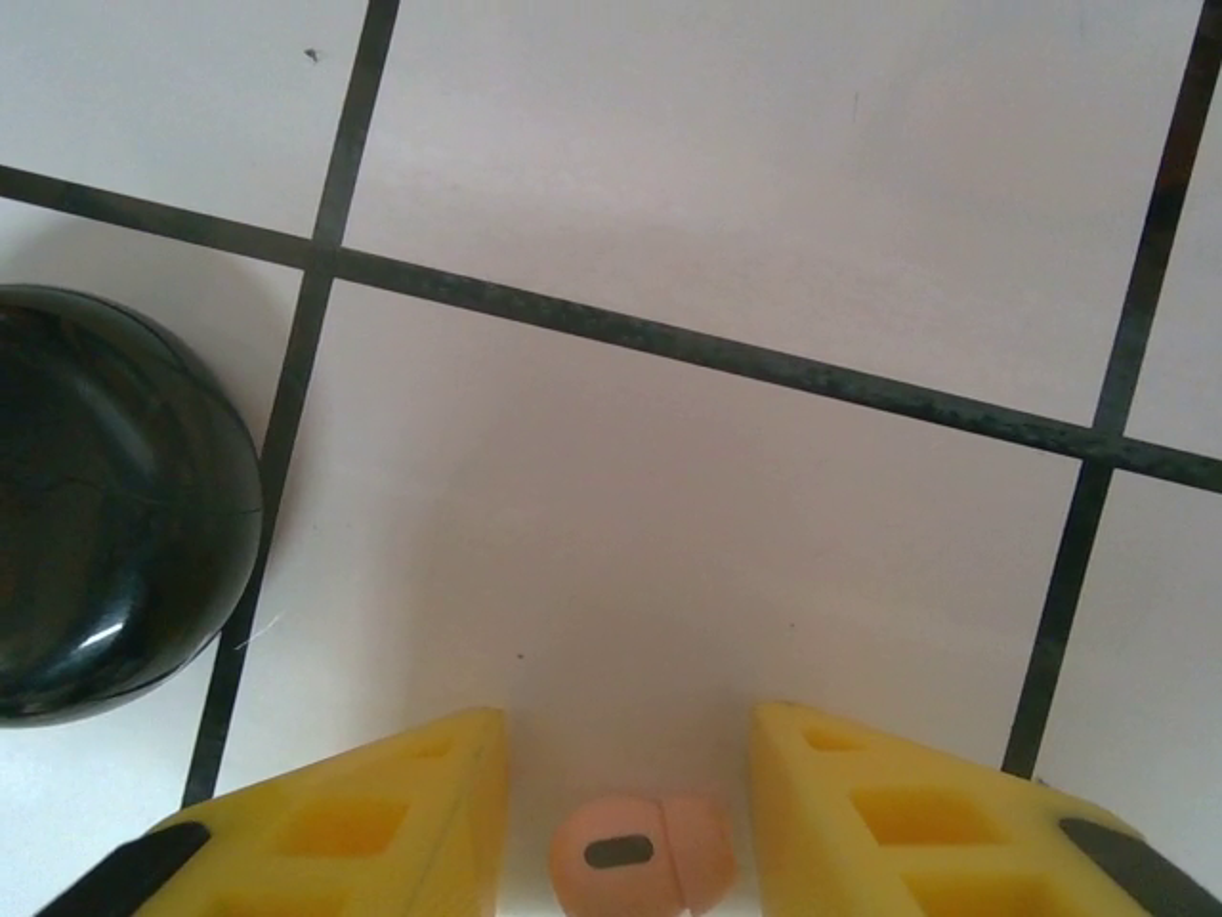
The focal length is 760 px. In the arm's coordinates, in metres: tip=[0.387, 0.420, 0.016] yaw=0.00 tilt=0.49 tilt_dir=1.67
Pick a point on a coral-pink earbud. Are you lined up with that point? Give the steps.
Coral-pink earbud: at (640, 854)
Spot straight below the gripper: (627, 740)
Error right in the image ≈ 0.002 m
Error up in the image ≈ -0.009 m
Image right, in the arm's axes = (cos(yaw), sin(yaw)) = (cos(0.00), sin(0.00)) = (1.000, 0.000)
Image up, in the arm's axes = (-sin(yaw), cos(yaw)) = (0.000, 1.000)
Move = error right × image right + error up × image up = 0.002 × (1.000, 0.000) + (-0.009) × (0.000, 1.000) = (0.002, -0.009) m
Target = tip + move = (0.387, 0.420) + (0.002, -0.009) = (0.389, 0.411) m
Length of the move = √(0.002² + (-0.009)²) = 0.009 m
Lined up (within 0.02 m)? 0.009 < 0.02, so yes
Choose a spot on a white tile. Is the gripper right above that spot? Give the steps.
White tile: at (764, 230)
Spot straight below the gripper: (627, 740)
Error right in the image ≈ 0.018 m
Error up in the image ≈ 0.063 m
Image right, in the arm's axes = (cos(yaw), sin(yaw)) = (cos(0.00), sin(0.00)) = (1.000, 0.000)
Image up, in the arm's axes = (-sin(yaw), cos(yaw)) = (0.000, 1.000)
Move = error right × image right + error up × image up = 0.018 × (1.000, 0.000) + 0.063 × (0.000, 1.000) = (0.018, 0.063) m
Target = tip + move = (0.387, 0.420) + (0.018, 0.063) = (0.405, 0.483) m
Length of the move = √(0.018² + 0.063²) = 0.066 m
Lined up (within 0.02 m)? 0.066 ≥ 0.02, so no
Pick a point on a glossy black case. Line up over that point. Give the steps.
Glossy black case: at (96, 507)
Spot straight below the gripper: (627, 740)
Error right in the image ≈ -0.055 m
Error up in the image ≈ 0.031 m
Image right, in the arm's axes = (cos(yaw), sin(yaw)) = (cos(0.00), sin(0.00)) = (1.000, 0.000)
Image up, in the arm's axes = (-sin(yaw), cos(yaw)) = (0.000, 1.000)
Move = error right × image right + error up × image up = -0.055 × (1.000, 0.000) + 0.031 × (0.000, 1.000) = (-0.055, 0.031) m
Target = tip + move = (0.387, 0.420) + (-0.055, 0.031) = (0.332, 0.451) m
Length of the move = √((-0.055)² + 0.031²) = 0.063 m
Already lined up (within 0.02 m)? 0.063 ≥ 0.02, so no
